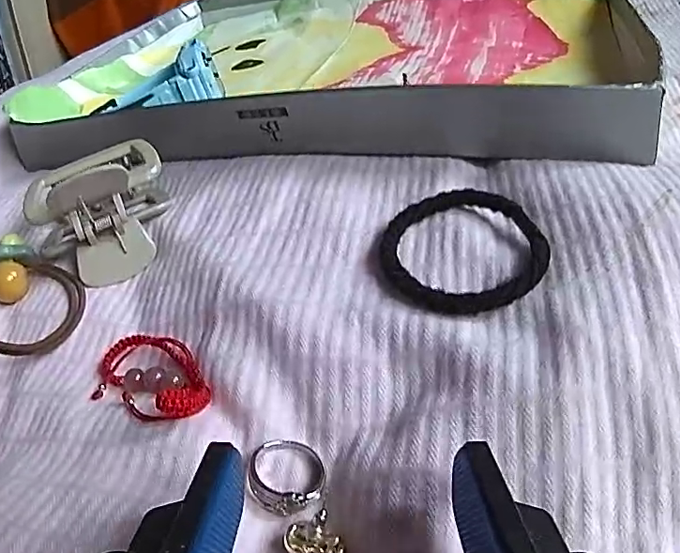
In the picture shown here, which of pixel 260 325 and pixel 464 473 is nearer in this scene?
pixel 464 473

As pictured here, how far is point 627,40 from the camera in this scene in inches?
10.80

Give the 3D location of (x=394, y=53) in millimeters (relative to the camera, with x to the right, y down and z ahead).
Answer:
(34, -140, 343)

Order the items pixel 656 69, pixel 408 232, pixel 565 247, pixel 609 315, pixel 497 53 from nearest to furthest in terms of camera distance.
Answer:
pixel 609 315 → pixel 565 247 → pixel 408 232 → pixel 656 69 → pixel 497 53

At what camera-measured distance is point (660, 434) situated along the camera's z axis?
0.119 metres

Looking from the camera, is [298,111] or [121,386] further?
[298,111]

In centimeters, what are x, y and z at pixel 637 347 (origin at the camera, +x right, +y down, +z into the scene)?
(7.7, 1.8, 13.4)

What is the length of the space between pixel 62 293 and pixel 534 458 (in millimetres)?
183

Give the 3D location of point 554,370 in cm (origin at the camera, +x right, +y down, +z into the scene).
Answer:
(5.4, 2.3, 13.6)

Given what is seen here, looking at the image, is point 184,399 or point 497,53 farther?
point 497,53

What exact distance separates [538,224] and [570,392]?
6.8 centimetres

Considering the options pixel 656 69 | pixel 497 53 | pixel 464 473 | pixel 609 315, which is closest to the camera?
pixel 464 473

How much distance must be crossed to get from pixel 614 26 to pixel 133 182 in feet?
0.964

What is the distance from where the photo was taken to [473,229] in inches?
7.32

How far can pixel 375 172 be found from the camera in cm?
22.4

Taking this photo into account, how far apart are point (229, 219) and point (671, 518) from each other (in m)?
0.179

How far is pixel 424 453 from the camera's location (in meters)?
0.133

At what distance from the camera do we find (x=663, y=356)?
0.430 feet

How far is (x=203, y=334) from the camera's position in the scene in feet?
0.599

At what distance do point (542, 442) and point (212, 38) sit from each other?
417mm

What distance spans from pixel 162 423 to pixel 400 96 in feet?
0.471

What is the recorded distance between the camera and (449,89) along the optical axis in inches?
8.01

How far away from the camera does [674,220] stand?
6.28 inches
